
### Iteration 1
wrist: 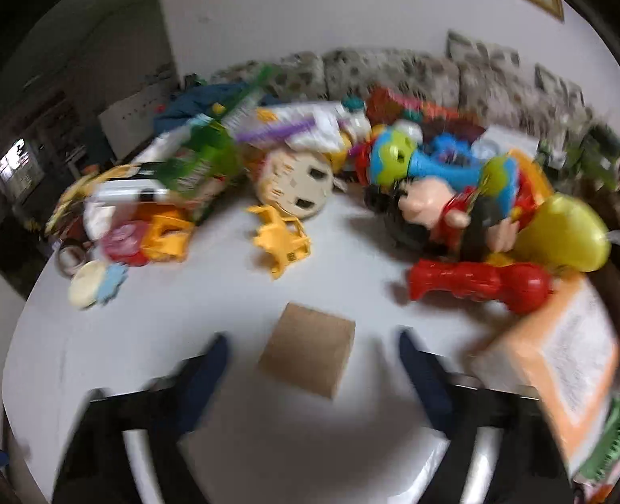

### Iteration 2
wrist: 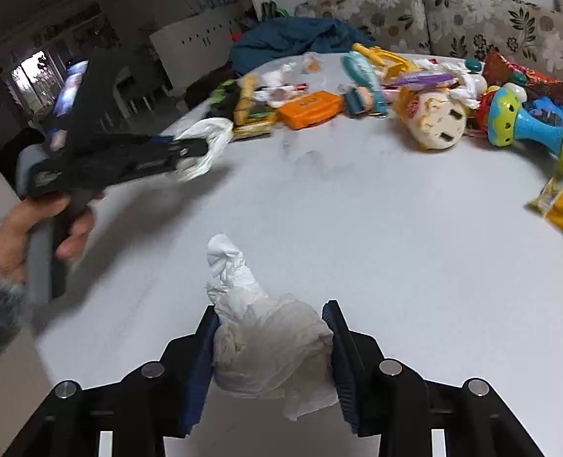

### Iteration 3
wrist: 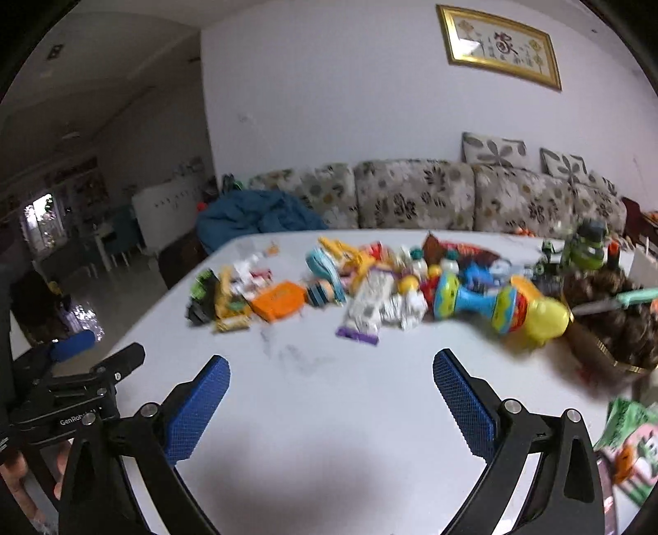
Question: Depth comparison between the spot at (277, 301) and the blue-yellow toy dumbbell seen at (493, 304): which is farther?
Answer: The spot at (277, 301).

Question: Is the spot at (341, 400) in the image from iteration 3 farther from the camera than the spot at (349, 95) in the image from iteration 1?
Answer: No.

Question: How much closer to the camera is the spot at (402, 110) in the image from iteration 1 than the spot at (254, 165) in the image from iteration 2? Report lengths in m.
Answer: 0.127m.

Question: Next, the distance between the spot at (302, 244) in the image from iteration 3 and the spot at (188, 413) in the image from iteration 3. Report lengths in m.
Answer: About 0.572m.

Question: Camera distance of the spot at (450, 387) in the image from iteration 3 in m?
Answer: About 0.092m.

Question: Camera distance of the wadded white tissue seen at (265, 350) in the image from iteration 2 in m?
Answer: About 0.108m.

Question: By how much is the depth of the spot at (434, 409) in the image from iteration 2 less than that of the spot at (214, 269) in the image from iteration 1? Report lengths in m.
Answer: 0.128m.

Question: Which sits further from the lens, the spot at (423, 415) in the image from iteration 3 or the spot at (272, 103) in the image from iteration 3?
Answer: The spot at (272, 103) in the image from iteration 3.

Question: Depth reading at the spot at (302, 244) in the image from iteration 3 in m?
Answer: About 0.623m.

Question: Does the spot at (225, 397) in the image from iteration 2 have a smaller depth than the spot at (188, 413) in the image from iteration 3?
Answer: No.

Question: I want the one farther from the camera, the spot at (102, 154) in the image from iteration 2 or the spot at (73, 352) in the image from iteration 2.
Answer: The spot at (73, 352) in the image from iteration 2.

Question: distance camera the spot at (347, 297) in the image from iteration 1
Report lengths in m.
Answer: About 0.158m.

